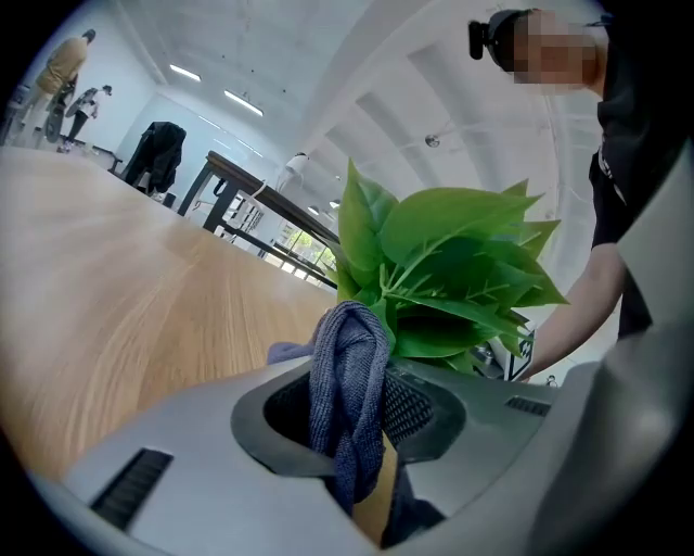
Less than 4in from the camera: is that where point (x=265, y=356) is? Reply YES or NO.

NO

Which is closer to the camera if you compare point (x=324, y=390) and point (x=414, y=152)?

Point (x=324, y=390)

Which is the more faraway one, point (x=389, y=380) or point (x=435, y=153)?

Point (x=435, y=153)

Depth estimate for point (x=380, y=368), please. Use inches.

3.4in

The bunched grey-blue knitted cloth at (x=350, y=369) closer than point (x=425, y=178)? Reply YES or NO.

YES

